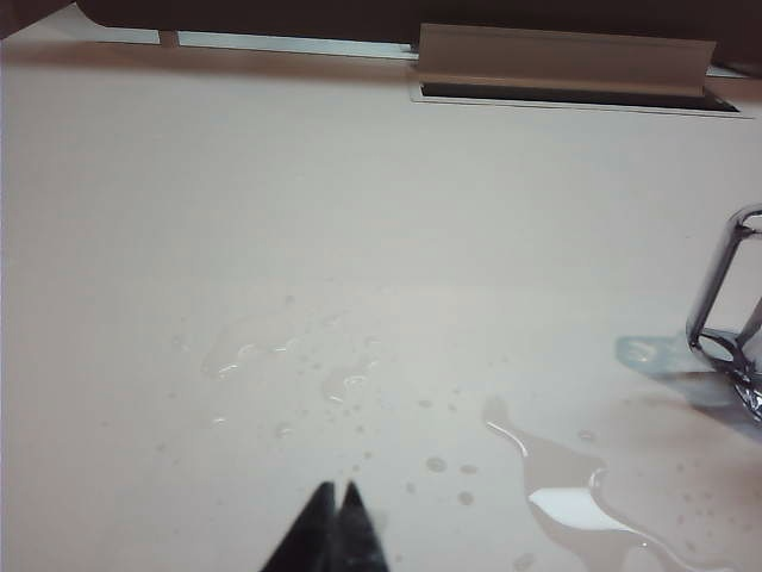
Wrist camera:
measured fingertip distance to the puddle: 16.9 centimetres
